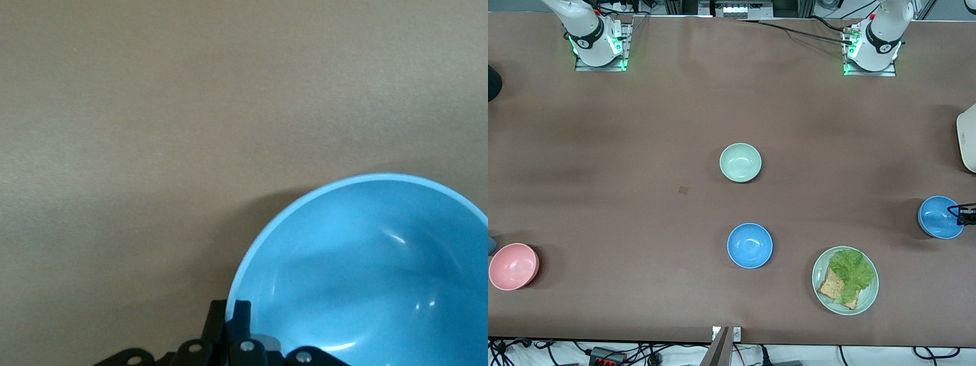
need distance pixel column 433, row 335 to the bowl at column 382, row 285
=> 1.3 in
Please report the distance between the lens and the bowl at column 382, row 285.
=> 6.8 in
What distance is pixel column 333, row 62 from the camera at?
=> 7.1 in
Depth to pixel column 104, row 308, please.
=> 7.3 in
